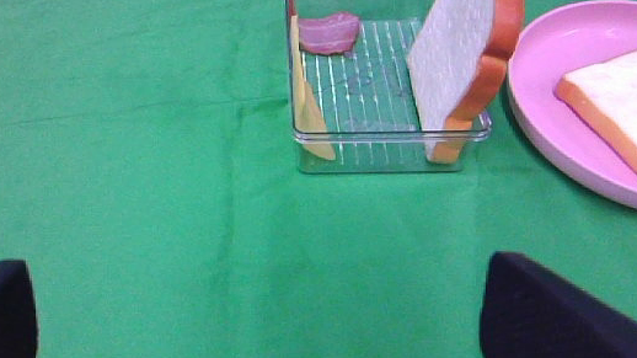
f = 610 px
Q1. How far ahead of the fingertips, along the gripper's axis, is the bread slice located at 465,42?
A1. 29.0 centimeters.

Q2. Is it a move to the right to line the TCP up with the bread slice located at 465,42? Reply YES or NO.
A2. YES.

